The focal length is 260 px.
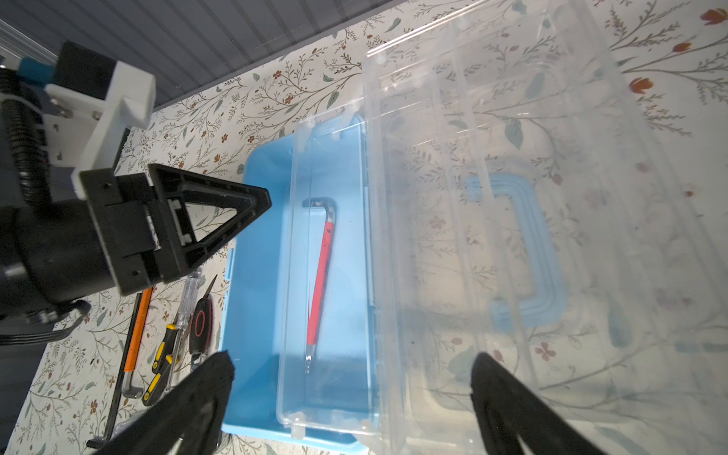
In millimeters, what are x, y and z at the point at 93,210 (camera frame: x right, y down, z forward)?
(-132, -5, 130)

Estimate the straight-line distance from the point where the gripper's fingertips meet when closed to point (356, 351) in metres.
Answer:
0.173

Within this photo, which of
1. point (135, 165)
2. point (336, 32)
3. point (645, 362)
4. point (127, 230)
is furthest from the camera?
point (135, 165)

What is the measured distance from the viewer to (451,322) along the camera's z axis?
0.227 meters

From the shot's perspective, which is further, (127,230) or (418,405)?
(418,405)

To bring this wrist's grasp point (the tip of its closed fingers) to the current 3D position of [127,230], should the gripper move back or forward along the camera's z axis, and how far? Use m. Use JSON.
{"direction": "forward", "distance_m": 0.044}

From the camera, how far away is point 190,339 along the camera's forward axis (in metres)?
0.328

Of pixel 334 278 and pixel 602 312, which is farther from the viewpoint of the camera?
pixel 334 278

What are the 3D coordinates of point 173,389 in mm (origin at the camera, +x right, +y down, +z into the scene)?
(-50, 44, 71)

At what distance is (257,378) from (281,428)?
0.276 ft

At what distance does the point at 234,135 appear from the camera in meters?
0.464

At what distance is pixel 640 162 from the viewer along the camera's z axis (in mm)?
205

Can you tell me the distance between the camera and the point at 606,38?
0.245 meters

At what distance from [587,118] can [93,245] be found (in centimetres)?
38.3

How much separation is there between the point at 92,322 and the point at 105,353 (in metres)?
0.087

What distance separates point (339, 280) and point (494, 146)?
0.686 ft

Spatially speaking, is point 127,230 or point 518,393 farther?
point 127,230

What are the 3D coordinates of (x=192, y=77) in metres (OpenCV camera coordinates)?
(-0.376, -0.321, 0.604)

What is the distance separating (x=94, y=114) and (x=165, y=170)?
0.210 feet

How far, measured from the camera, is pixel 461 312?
226mm

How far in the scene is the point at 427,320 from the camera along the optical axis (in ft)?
0.772

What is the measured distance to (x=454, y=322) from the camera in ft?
0.740

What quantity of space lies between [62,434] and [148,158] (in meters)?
0.487

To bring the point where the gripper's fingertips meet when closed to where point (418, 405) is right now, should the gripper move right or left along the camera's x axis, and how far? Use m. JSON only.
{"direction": "right", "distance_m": 0.059}

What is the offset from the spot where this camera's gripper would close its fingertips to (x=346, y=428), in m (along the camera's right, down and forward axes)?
(-0.002, 0.066, 0.059)

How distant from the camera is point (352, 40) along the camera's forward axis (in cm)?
40.4

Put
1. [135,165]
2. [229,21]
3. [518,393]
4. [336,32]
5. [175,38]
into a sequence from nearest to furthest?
[518,393], [336,32], [229,21], [175,38], [135,165]
